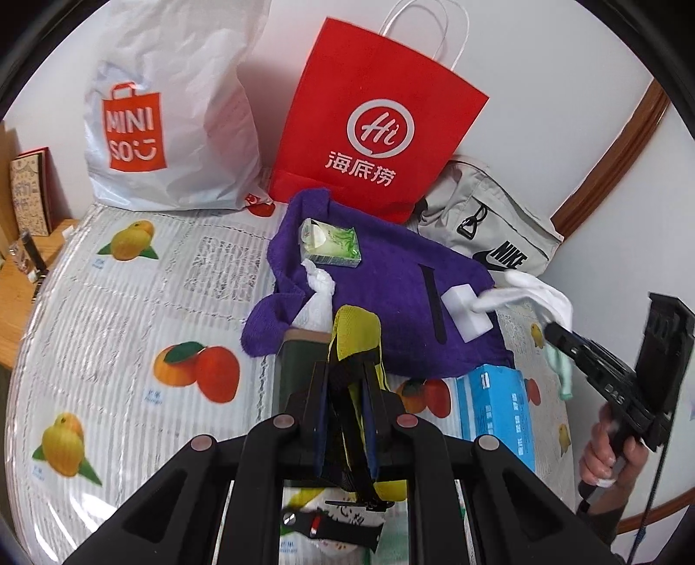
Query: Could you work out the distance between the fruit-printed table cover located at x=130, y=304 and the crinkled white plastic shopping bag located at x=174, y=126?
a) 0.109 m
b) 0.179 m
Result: b
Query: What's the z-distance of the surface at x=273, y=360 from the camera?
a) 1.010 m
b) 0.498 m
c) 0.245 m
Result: c
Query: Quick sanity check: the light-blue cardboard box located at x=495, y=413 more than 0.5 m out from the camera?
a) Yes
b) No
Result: b
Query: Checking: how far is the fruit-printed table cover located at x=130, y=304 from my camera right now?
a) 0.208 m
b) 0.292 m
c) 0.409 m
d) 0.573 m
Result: a
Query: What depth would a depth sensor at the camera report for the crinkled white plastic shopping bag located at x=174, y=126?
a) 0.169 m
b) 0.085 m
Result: a
